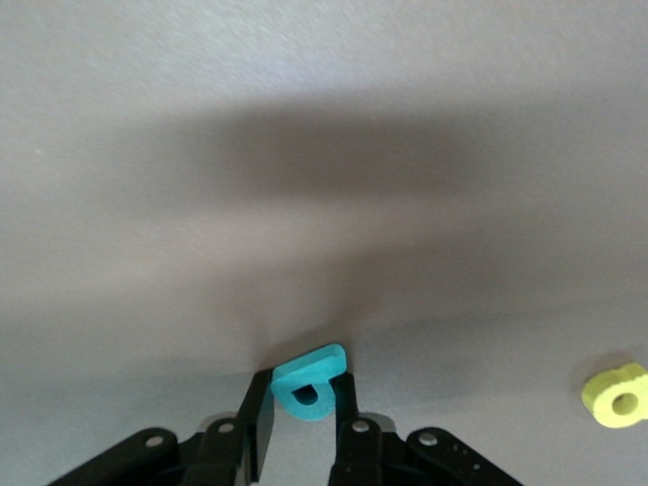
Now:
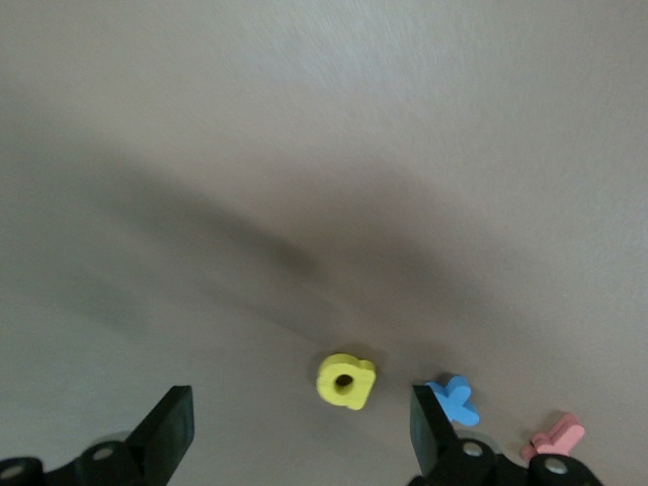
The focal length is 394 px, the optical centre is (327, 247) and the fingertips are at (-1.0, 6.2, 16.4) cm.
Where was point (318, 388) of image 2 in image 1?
[601, 422]
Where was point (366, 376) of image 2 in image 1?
[642, 383]
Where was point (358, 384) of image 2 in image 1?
[639, 395]
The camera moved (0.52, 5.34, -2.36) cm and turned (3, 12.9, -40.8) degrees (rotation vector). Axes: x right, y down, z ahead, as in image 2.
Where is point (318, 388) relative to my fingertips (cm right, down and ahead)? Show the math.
Same point in image 1: (601, 422)
Lens distortion: small
Corrected for the turn = (601, 422) rotated by (-3, -12.9, 40.8) degrees = (328, 533)
Parallax in y = 533 - 388 = 145 px
Pixels from centre = 533 - 247 = 286 px
Depth = (focal length * move down - pixels from centre * move ahead) / parallax = (394 * 5.34 - 286 * (-2.36)) / 145 = (2103.96 - (-674.96)) / 145 = 2778.92 / 145 = 19.2 cm
Right of the camera = (x - centre x) * depth / focal length = (318 - 327) * 19.2 / 394 = -0.4 cm
Down from the camera = (y - centre y) * depth / focal length = (388 - 247) * 19.2 / 394 = 6.9 cm
Offset = (right, down, depth) - fingertips = (-0.4, 6.9, 19.2) - (-1.0, 6.2, 16.4) = (0.6, 0.7, 2.8) cm
Between the fingers? no
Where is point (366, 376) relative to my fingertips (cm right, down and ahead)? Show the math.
Same point in image 1: (642, 383)
Lens distortion: small
Corrected for the turn = (642, 383) rotated by (-3, -12.9, 40.8) degrees = (379, 522)
Parallax in y = 522 - 376 = 146 px
Pixels from centre = 522 - 247 = 275 px
Depth = (focal length * move down - pixels from centre * move ahead) / parallax = (394 * 5.34 - 275 * (-2.36)) / 146 = (2103.96 - (-649)) / 146 = 2752.96 / 146 = 18.9 cm
Right of the camera = (x - centre x) * depth / focal length = (366 - 327) * 18.9 / 394 = 1.9 cm
Down from the camera = (y - centre y) * depth / focal length = (376 - 247) * 18.9 / 394 = 6.2 cm
Offset = (right, down, depth) - fingertips = (1.9, 6.2, 18.9) - (-1.0, 6.2, 16.4) = (2.9, 0.0, 2.5) cm
Between the fingers? no
